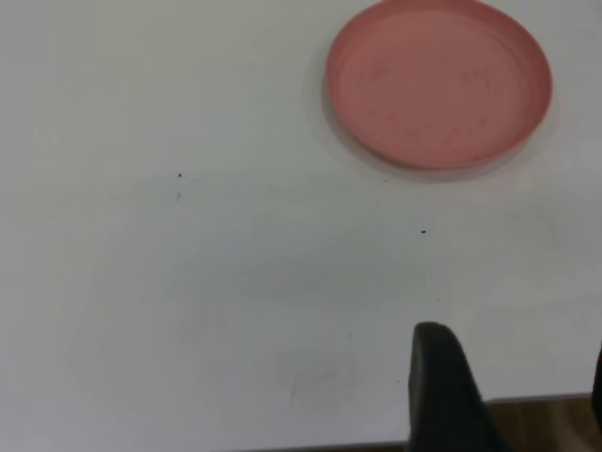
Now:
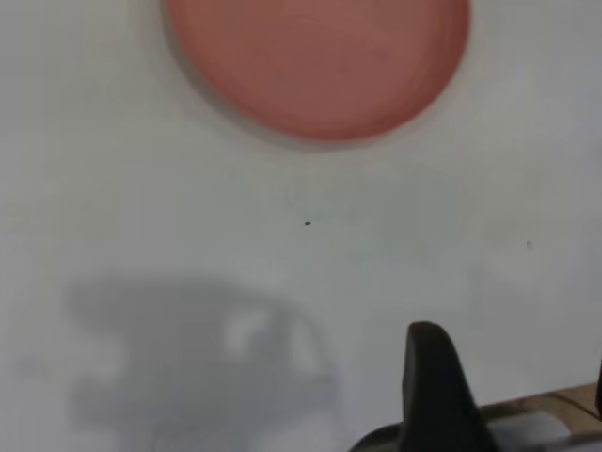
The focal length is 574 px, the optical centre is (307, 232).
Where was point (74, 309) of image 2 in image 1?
[238, 289]
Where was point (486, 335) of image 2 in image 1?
[562, 328]
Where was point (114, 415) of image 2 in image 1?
[260, 365]
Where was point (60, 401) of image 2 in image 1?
[224, 352]
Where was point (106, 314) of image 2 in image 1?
[258, 294]
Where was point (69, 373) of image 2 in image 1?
[231, 332]
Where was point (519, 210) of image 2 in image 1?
[578, 231]
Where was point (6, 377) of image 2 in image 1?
[189, 332]
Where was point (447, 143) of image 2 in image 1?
[509, 183]
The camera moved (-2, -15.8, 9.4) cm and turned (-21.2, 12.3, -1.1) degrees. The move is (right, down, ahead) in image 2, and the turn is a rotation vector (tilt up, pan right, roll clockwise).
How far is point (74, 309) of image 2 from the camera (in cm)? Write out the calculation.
Match in image 1: (238, 289)
Lens distortion: small
Without the rotation = (238, 289) rotated by (21.2, -12.3, 1.1) degrees = (102, 66)
Disparity in y = 66 − 309 = -243 px
Pixels from centre = 66 − 232 = -166 px
Depth = (focal length × move down − pixels from centre × move ahead) / disparity = (574 × (-15.8) − (-166) × 9.4) / (-243) = (-9069.2 − (-1560.4)) / (-243) = -7508.8 / (-243) = 30.9 cm
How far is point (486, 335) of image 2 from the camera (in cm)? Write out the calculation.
Match in image 1: (562, 328)
Lens distortion: small
Without the rotation = (562, 328) rotated by (21.2, -12.3, 1.1) degrees = (426, 117)
Disparity in y = 117 − 335 = -218 px
Pixels from centre = 117 − 232 = -115 px
Depth = (focal length × move down − pixels from centre × move ahead) / disparity = (574 × (-15.8) − (-115) × 9.4) / (-218) = (-9069.2 − (-1081)) / (-218) = -7988.2 / (-218) = 36.6 cm
